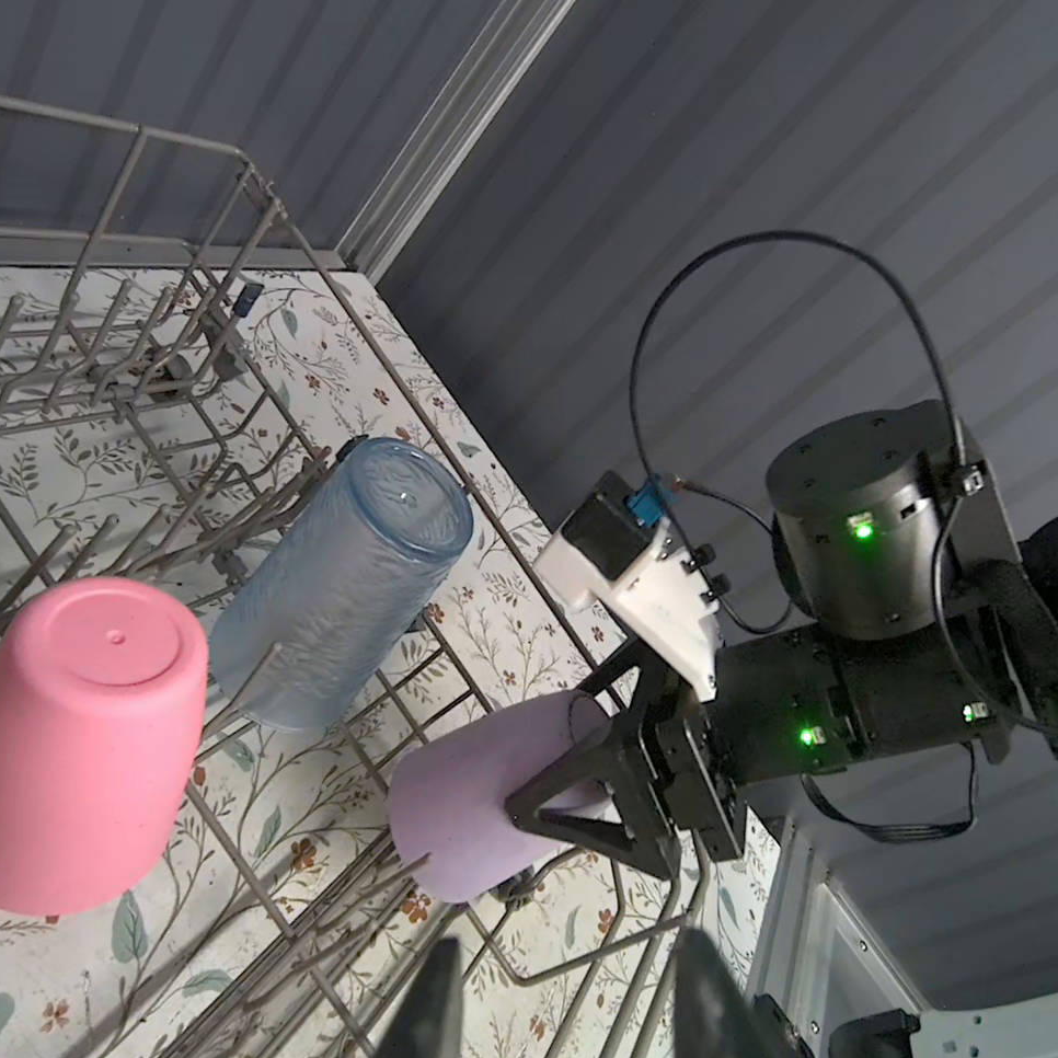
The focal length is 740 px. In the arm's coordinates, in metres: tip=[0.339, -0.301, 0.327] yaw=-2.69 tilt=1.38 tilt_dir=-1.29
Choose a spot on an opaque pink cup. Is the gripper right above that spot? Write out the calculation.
Opaque pink cup: at (75, 759)
Going straight down, the gripper lands: below the picture
Offset right in the picture ≈ -0.053 m
Offset up in the picture ≈ 0.101 m
Picture right, in the arm's axes = (cos(yaw), sin(yaw)) = (cos(-2.69), sin(-2.69)) = (-0.900, -0.436)
Picture up, in the arm's axes = (-sin(yaw), cos(yaw)) = (0.436, -0.900)
Move = offset right · picture right + offset up · picture up = -0.053 · (-0.900, -0.436) + 0.101 · (0.436, -0.900) = (0.092, -0.068) m
Goal = tip + move = (0.339, -0.301) + (0.092, -0.068) = (0.431, -0.369) m
Distance to move = √(0.092² + (-0.068)²) = 0.114 m
Lined up (within 0.02 m)? 0.114 ≥ 0.02, so no
